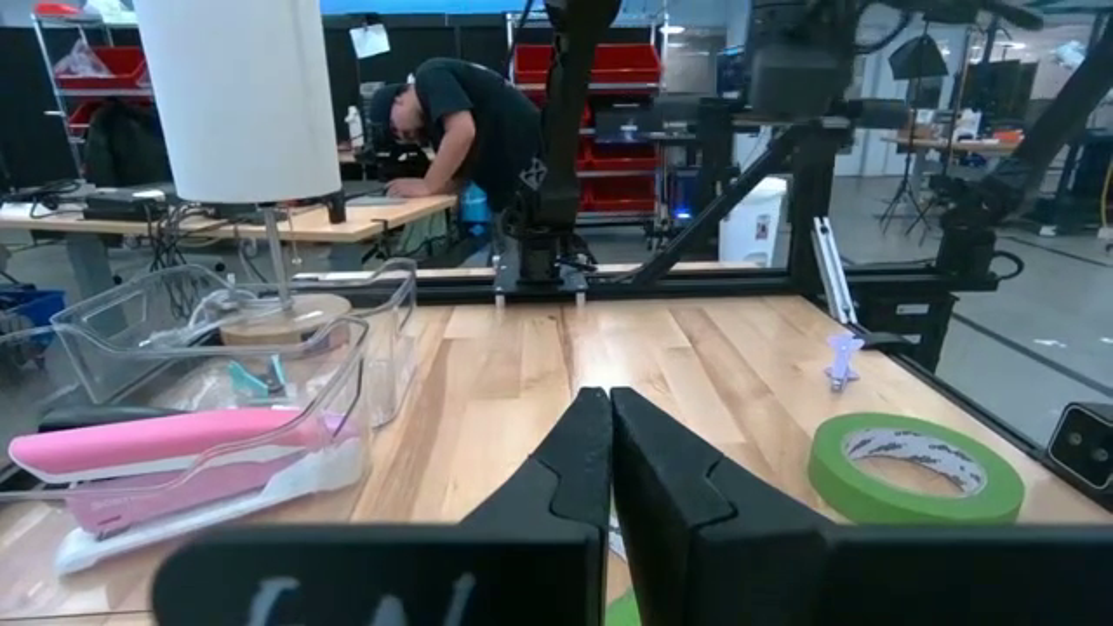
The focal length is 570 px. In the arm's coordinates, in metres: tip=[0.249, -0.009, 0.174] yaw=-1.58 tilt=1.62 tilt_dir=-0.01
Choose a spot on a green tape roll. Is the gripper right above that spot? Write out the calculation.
Green tape roll: at (859, 435)
Where the gripper would land: below the image
Offset right in the image ≈ 0.208 m
Offset up in the image ≈ 0.269 m
Image right, in the arm's axes = (cos(yaw), sin(yaw)) = (cos(-1.58), sin(-1.58)) = (-0.009, -1.000)
Image up, in the arm's axes = (-sin(yaw), cos(yaw)) = (1.000, -0.009)
Move = offset right × image right + offset up × image up = 0.208 × (-0.009, -1.000) + 0.269 × (1.000, -0.009) = (0.267, -0.210) m
New position = tip + move = (0.249, -0.009) + (0.267, -0.210) = (0.516, -0.219) m
Length of the move = √(0.267² + (-0.210)²) = 0.340 m
Lined up (within 0.02 m)? 0.340 ≥ 0.02, so no
